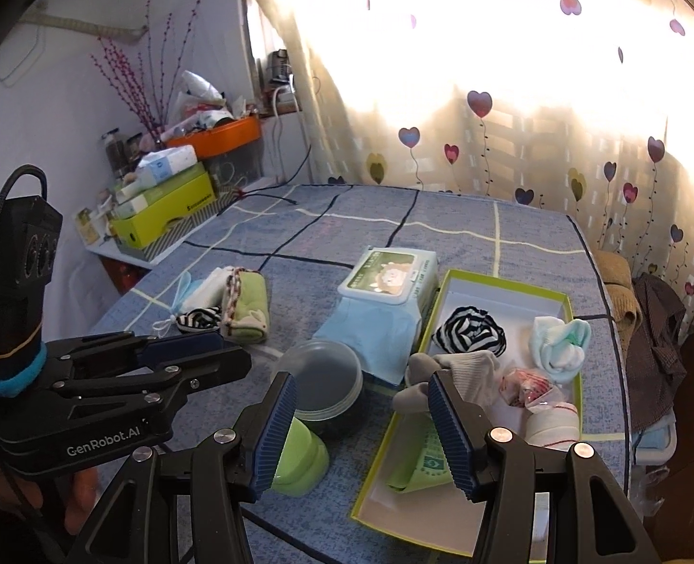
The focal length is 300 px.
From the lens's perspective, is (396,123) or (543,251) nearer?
(543,251)

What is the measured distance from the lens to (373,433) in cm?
22.3

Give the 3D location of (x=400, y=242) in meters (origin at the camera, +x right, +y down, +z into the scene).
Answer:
(0.082, -0.061, 0.447)

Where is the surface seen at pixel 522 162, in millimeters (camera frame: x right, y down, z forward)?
(375, -267, 517)

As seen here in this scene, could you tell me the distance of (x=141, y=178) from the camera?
0.577m

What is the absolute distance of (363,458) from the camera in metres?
0.205

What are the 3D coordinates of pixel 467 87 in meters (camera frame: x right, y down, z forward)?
(0.258, -0.437, 0.511)

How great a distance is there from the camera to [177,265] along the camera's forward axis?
1.656 ft

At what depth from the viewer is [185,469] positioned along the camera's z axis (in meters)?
0.062

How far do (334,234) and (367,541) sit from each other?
0.438 metres

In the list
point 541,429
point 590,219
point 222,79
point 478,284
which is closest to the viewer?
point 541,429

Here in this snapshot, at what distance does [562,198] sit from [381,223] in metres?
0.451

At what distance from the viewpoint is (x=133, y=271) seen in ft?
3.135

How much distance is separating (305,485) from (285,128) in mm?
869

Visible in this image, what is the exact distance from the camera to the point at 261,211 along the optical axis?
62.7 centimetres

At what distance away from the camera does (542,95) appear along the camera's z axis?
419mm

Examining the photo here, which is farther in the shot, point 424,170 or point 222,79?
point 222,79

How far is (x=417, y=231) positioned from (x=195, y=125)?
697 millimetres

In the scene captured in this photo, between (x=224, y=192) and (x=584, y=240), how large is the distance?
892 mm

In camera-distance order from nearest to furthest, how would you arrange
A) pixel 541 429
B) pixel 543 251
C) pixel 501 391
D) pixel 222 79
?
pixel 541 429 → pixel 501 391 → pixel 543 251 → pixel 222 79

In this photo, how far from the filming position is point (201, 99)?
67.9 cm

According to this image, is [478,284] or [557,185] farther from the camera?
[557,185]

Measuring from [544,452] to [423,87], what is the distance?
0.684 metres
